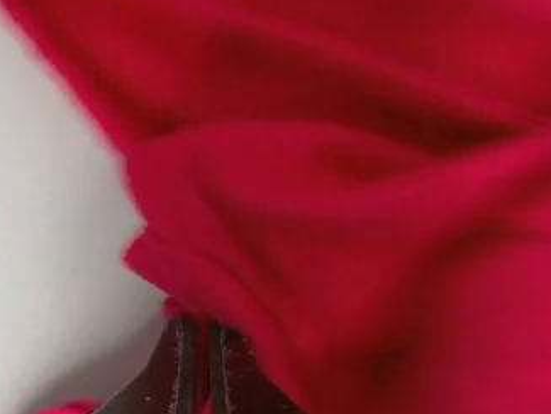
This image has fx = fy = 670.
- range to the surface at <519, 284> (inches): 5.7
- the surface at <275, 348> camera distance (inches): 6.2
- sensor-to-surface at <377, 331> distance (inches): 6.1
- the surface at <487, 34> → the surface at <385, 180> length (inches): 1.6
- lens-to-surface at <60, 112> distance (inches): 6.8
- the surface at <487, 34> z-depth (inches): 6.2
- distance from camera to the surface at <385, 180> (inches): 6.0
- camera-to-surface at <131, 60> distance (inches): 6.4
